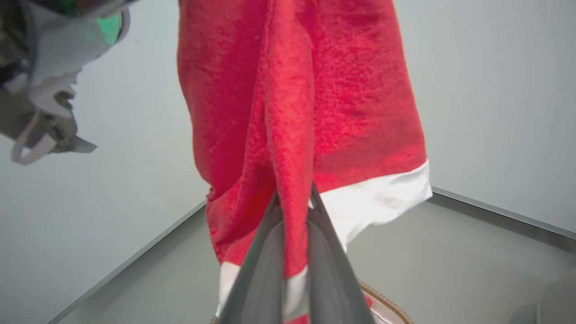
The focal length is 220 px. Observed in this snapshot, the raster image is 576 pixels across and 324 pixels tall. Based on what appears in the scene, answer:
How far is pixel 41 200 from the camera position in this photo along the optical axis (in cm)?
35.9

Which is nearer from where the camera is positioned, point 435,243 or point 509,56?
point 509,56

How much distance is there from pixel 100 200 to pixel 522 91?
0.862 metres

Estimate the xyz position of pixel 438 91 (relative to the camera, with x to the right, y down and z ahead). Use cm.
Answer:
(34.1, -15.8, 48.9)

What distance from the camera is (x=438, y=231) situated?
1.948 ft

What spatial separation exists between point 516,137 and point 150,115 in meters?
0.778

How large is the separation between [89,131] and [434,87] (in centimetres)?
70.7

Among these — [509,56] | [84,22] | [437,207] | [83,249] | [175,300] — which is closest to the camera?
[84,22]

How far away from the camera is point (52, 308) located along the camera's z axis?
40.9 centimetres

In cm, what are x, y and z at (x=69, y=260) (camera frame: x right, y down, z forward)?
(-43.5, 19.8, 41.8)

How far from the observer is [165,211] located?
564 millimetres

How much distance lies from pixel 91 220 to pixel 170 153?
205 millimetres

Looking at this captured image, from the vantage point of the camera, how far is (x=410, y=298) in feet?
1.548

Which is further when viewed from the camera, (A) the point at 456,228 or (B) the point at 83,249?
(A) the point at 456,228

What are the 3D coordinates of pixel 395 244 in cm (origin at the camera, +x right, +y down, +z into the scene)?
(28.6, 21.9, 57.9)

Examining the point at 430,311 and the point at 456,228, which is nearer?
the point at 430,311

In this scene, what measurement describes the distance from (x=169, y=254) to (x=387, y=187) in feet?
2.174

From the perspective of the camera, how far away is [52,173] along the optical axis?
362mm

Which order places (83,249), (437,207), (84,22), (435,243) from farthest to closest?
(437,207), (435,243), (83,249), (84,22)

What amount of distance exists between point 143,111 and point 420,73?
60.8cm

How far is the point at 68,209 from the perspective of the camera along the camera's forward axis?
1.297 ft

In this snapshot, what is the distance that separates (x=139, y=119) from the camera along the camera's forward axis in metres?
0.450

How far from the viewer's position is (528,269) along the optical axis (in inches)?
19.16
